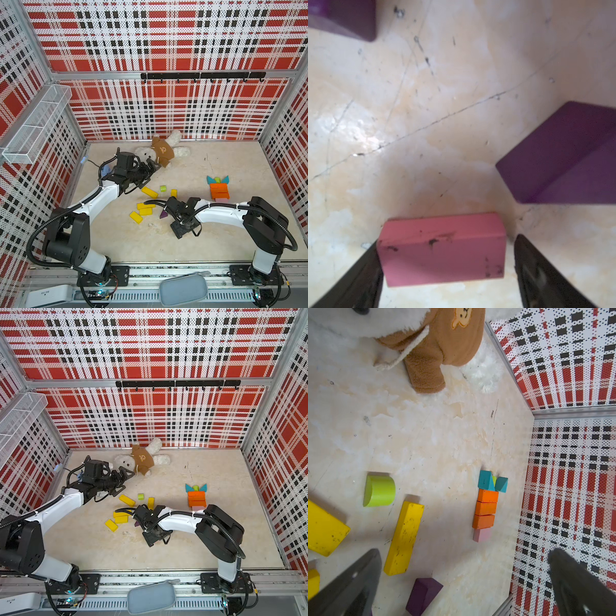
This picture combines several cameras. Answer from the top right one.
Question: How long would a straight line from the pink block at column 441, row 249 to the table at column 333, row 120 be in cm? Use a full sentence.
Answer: The pink block at column 441, row 249 and the table at column 333, row 120 sit about 7 centimeters from each other.

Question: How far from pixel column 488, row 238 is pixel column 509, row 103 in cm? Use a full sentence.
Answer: A straight line from pixel column 509, row 103 to pixel column 488, row 238 would be 6 centimeters long.

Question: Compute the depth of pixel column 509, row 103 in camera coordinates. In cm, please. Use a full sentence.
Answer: From the viewpoint of this photo, pixel column 509, row 103 is 8 centimeters away.

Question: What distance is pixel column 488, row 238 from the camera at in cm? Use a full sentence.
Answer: The distance between the lens and pixel column 488, row 238 is 8 centimeters.

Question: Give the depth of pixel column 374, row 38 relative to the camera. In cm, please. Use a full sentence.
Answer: In camera coordinates, pixel column 374, row 38 has a depth of 6 centimeters.

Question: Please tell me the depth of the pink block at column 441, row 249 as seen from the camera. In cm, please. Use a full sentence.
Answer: Measured from the camera, the pink block at column 441, row 249 is 8 centimeters away.

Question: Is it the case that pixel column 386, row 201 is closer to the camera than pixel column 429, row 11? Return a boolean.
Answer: false

